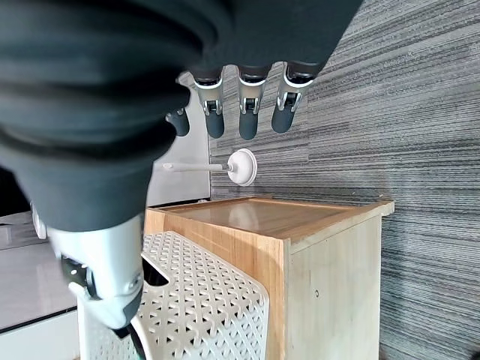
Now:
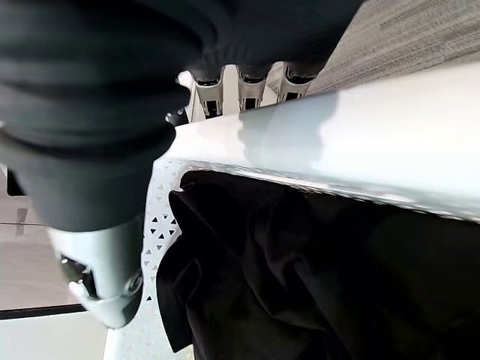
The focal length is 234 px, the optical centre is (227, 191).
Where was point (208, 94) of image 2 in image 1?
on the gripper
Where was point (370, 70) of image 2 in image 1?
hidden
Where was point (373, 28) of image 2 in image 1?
hidden
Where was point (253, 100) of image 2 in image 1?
on the gripper
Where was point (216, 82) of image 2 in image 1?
on the gripper
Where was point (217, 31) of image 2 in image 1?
on the gripper
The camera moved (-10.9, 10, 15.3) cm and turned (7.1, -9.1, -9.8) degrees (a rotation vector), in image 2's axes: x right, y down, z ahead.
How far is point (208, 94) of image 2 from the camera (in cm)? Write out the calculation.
Match in image 1: it moves with the camera, so can't triangulate
Depth by eye ≈ 13.8 cm
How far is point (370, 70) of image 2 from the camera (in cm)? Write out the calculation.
Match in image 1: hidden, so can't triangulate
Depth by eye ≈ 64.3 cm
